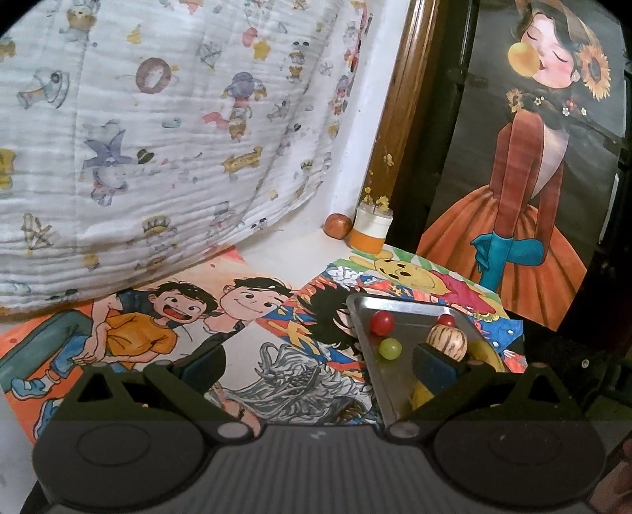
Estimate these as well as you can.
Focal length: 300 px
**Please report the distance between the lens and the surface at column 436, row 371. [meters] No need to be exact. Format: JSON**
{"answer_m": 0.11}

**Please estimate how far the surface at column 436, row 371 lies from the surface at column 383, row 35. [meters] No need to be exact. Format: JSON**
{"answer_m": 0.82}

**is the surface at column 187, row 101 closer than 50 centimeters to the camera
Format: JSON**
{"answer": true}

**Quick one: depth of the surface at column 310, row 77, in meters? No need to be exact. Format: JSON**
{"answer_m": 0.39}

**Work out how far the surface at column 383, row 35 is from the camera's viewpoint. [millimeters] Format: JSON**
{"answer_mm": 568}

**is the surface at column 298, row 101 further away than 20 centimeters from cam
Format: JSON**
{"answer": true}

